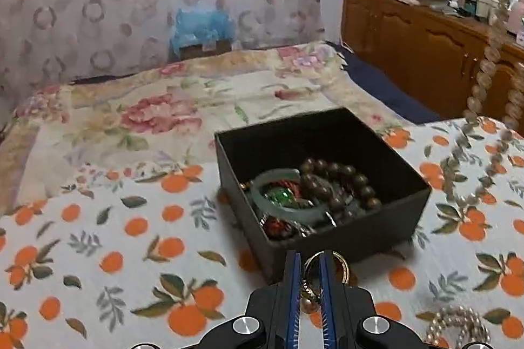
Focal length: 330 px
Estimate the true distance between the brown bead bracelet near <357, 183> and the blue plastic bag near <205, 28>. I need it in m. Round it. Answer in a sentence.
It comes to 1.82 m.
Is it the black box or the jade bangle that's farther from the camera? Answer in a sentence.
The black box is the farther one.
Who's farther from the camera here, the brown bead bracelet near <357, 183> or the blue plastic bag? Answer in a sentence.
The blue plastic bag is deeper.
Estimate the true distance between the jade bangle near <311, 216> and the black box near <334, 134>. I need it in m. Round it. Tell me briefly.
About 0.10 m.
